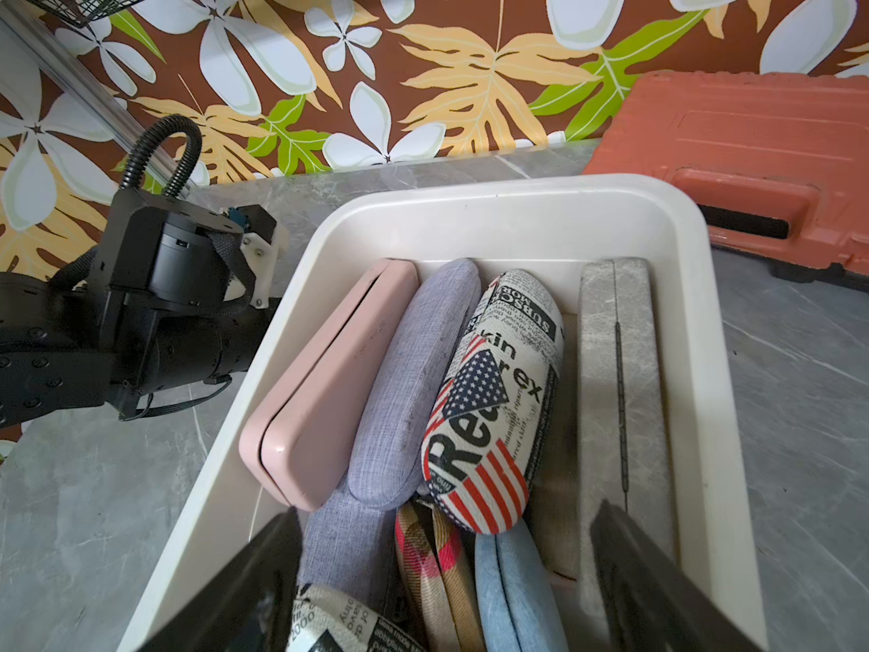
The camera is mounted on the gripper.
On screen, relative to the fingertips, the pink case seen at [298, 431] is higher.
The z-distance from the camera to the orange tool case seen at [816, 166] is 30 cm.
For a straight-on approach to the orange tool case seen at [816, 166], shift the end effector 31 cm to the right and 6 cm up.
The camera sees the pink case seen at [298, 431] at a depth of 18 cm.
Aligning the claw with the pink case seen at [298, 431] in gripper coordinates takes 7 cm to the left and 4 cm down.
